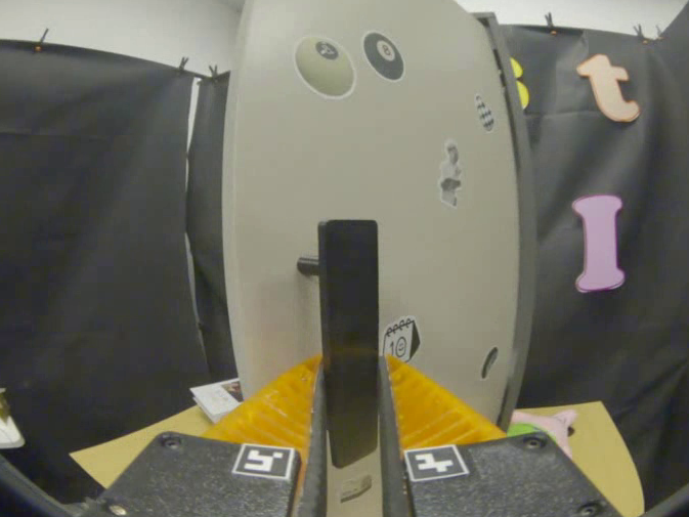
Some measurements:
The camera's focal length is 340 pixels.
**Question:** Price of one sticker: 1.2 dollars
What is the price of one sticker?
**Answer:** 1.2 dollars

**Question:** Please compare the spot at pixel (165,247) and the small booklet near (217,394) and say which is nearer to the camera.
**Answer:** The small booklet near (217,394)

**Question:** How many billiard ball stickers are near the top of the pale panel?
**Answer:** Two

**Question:** How far away from the viewer does the spot at pixel (157,199) sit? No need to be exact. Don't use digits.
**Answer:** One hundred three centimetres

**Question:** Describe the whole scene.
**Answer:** A gripper with orange fingers holds a dark upright block in front of a tall, pale panel decorated with stickers. Black cloth hangs behind it on both sides, with colourful letter shapes on the right. A light wooden table surface is visible below, with a few items on it.

